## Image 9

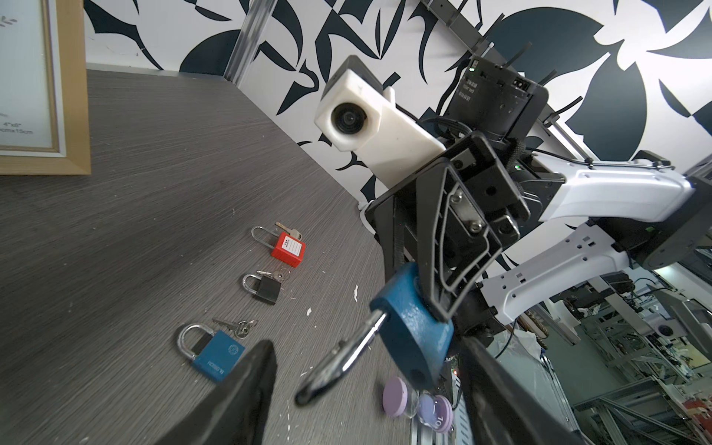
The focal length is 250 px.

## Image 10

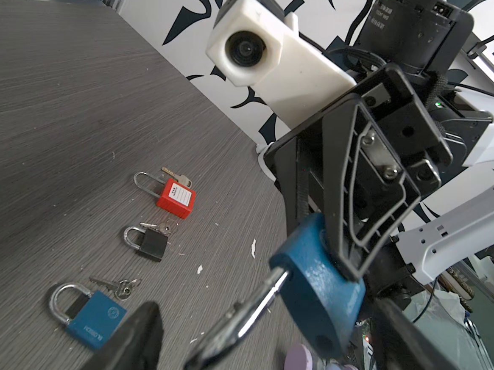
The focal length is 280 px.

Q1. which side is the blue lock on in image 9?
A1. left

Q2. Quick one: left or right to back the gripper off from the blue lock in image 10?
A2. right

